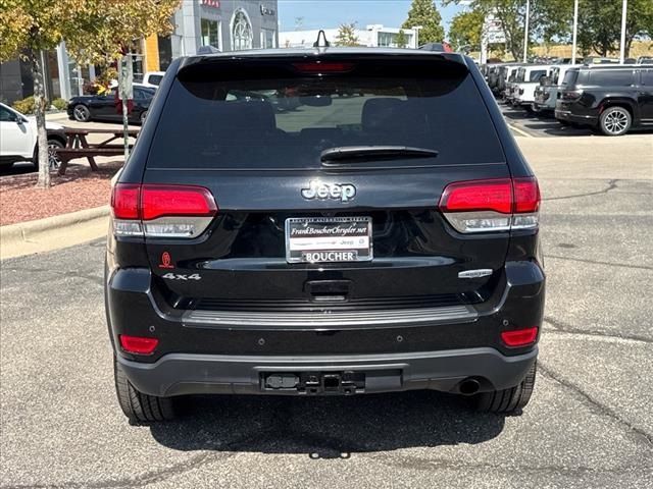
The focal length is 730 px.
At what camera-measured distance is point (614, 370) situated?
14.2ft

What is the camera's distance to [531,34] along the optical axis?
185ft

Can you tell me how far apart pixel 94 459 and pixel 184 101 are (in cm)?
173

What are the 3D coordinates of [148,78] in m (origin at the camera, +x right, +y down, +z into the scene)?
(-7.21, -6.72, 29.38)

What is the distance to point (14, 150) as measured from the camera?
530 inches

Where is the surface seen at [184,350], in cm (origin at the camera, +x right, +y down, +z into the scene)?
(-58, 43, 294)

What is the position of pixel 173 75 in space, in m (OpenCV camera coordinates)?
(-0.69, -0.76, 3.28)

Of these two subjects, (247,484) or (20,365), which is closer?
(247,484)

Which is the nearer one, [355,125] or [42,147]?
[355,125]

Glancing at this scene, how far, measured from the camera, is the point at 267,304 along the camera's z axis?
9.62 feet

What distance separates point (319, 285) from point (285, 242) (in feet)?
0.73

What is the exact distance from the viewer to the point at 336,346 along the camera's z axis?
9.56 ft

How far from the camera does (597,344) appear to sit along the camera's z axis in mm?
4750

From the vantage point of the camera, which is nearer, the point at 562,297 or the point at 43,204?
the point at 562,297

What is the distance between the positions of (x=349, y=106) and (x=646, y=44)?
7257 cm

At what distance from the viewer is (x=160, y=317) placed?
293 centimetres

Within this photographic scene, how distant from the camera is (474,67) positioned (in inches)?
133

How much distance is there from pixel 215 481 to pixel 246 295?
915mm

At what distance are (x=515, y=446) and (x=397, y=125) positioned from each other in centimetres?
164

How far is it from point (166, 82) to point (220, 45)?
51786 mm

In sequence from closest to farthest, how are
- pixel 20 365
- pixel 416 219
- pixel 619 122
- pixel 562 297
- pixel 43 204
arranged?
pixel 416 219
pixel 20 365
pixel 562 297
pixel 43 204
pixel 619 122

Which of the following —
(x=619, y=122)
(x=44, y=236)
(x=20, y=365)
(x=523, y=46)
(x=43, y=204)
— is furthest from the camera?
(x=523, y=46)

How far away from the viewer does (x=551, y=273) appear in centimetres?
648
